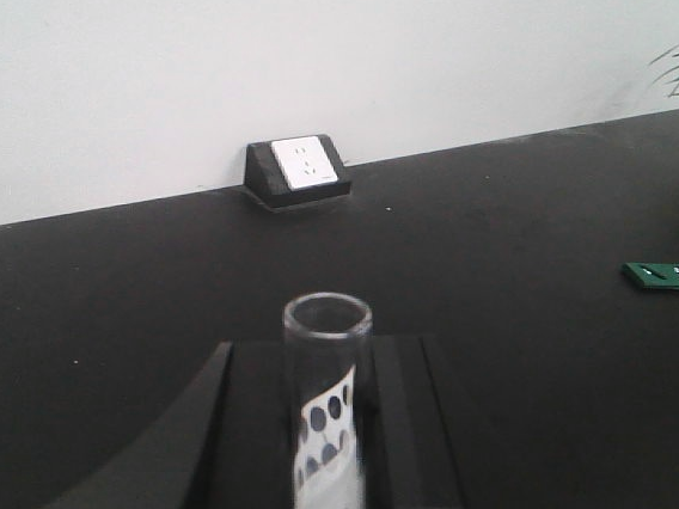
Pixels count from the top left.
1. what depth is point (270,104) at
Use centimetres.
Around 88.1cm.
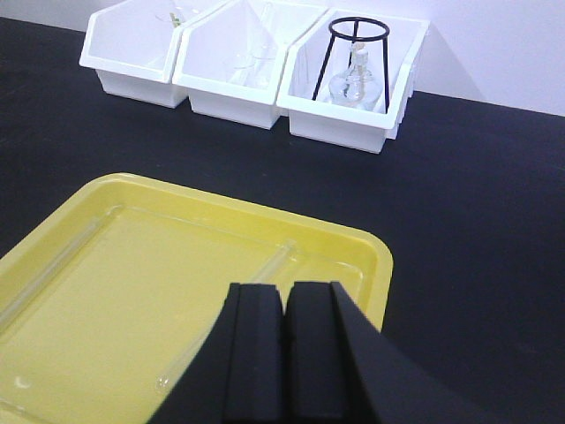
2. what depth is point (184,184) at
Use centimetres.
Around 53.1cm.
